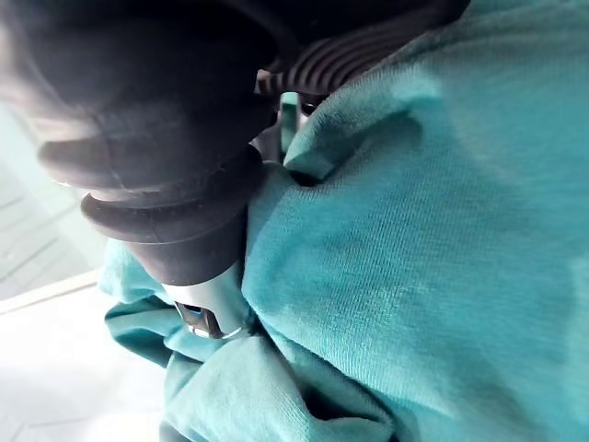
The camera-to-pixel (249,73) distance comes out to 7 centimeters.
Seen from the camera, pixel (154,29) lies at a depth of 6 centimeters.
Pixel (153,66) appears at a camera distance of 6 centimeters.
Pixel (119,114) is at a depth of 6 centimeters.
